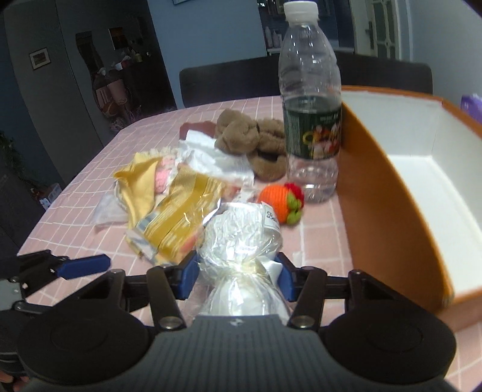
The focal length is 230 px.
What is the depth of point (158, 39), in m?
1.498
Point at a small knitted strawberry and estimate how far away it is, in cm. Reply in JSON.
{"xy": [286, 199], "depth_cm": 22.6}
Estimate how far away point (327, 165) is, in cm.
22.5
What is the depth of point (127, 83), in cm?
234.7
